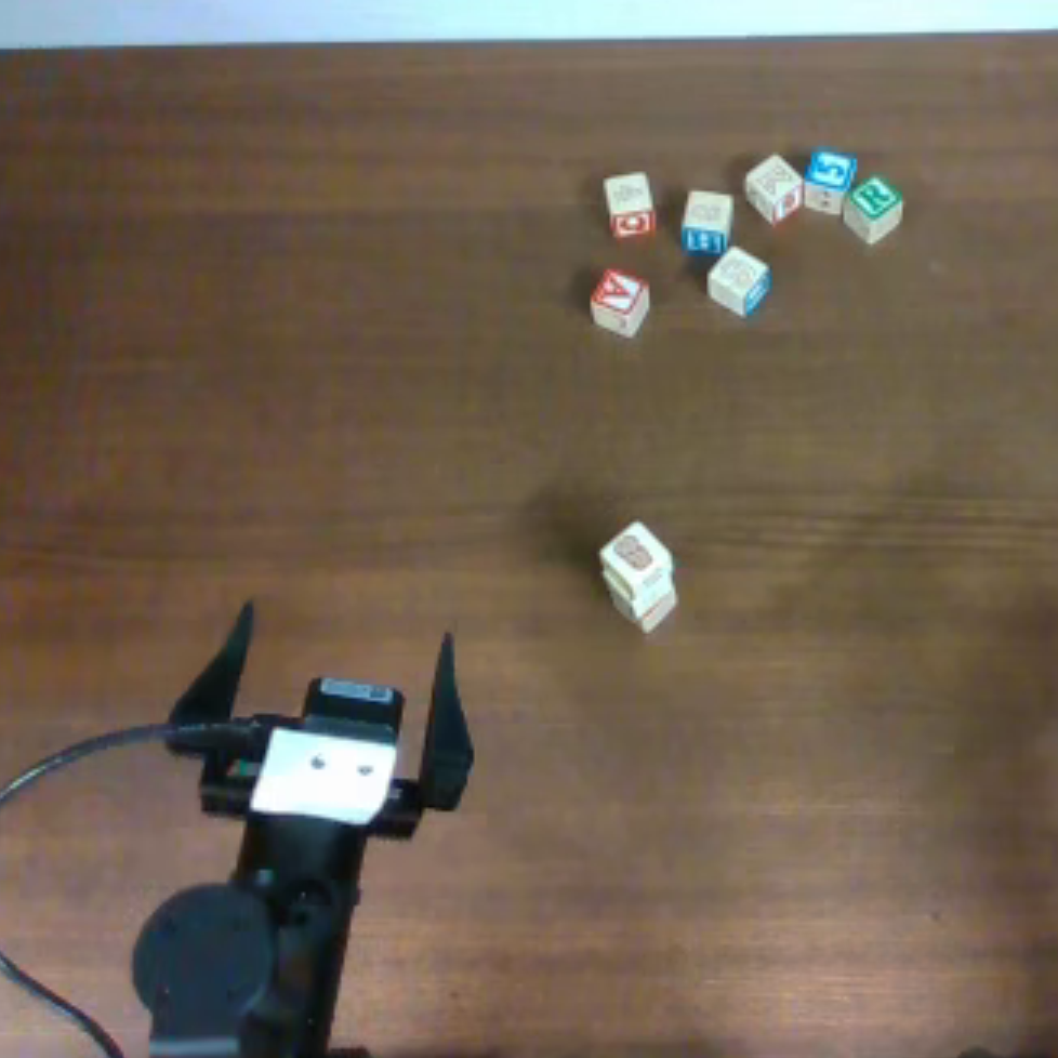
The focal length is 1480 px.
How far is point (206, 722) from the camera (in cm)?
68.4
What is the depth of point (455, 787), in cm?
73.1
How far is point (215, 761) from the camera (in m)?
0.68
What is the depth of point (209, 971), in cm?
58.6
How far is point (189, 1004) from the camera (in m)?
0.58
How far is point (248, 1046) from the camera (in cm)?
58.7
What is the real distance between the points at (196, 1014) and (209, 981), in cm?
1.3
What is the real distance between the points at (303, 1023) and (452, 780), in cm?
12.9
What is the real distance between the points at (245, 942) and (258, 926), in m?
0.008
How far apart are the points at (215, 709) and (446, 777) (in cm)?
11.4
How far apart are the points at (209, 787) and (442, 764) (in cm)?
10.7
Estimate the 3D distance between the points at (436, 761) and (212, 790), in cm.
10.2
